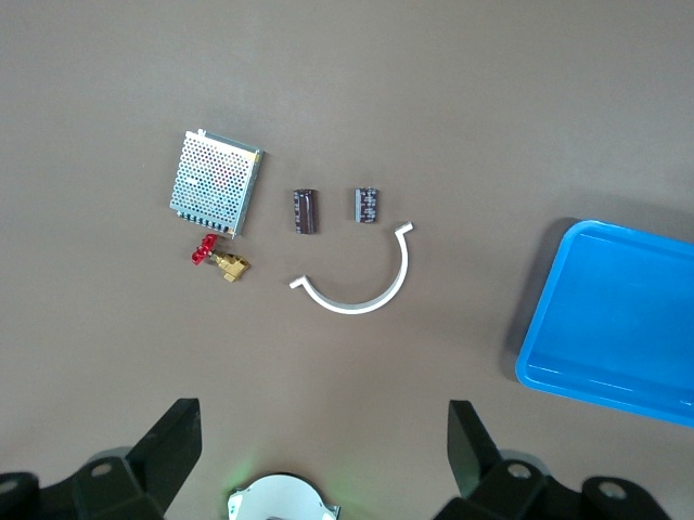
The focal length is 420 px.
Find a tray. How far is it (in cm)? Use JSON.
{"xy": [608, 341], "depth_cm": 64.2}
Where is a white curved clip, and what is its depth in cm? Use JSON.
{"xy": [374, 303], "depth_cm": 62.0}
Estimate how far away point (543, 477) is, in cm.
10.3
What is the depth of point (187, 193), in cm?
58.4
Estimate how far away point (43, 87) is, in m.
0.593
